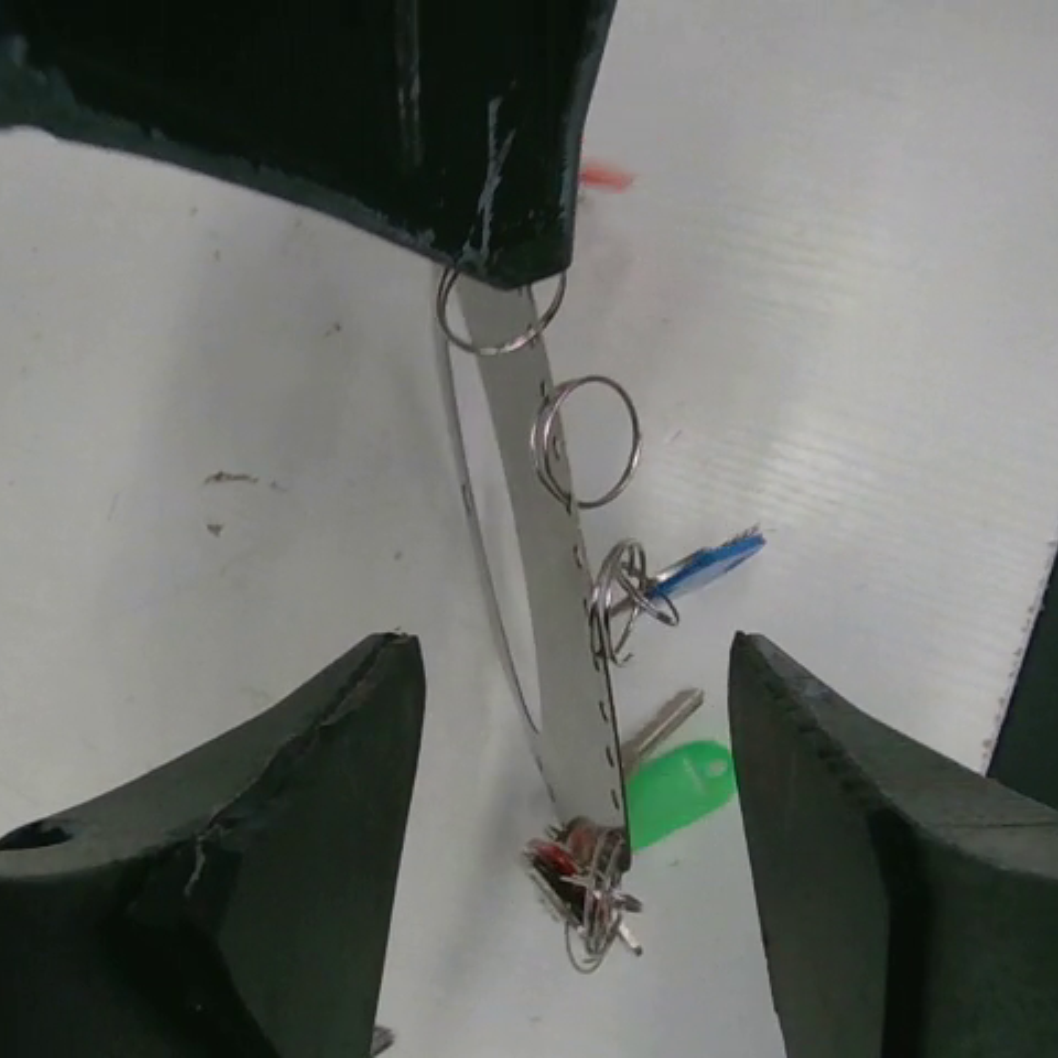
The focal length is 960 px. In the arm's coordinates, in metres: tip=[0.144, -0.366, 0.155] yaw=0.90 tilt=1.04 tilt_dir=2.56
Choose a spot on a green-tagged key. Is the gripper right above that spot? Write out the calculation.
Green-tagged key: pixel (682, 783)
Going straight down, the gripper lands at: (643, 670)
Gap right in the image ≈ 0.010 m
Gap up in the image ≈ -0.030 m
Image right, in the arm's axes = (cos(yaw), sin(yaw)) = (cos(0.90), sin(0.90)) = (0.622, 0.783)
Image up, in the arm's axes = (-sin(yaw), cos(yaw)) = (-0.783, 0.622)
Move = gap right × image right + gap up × image up = 0.010 × (0.622, 0.783) + (-0.030) × (-0.783, 0.622) = (0.030, -0.011) m
Goal = tip + move = (0.144, -0.366) + (0.030, -0.011) = (0.174, -0.377) m
Length of the move = √(0.030² + (-0.011)²) = 0.032 m
Lined up (within 0.02 m)? 0.032 ≥ 0.02, so no
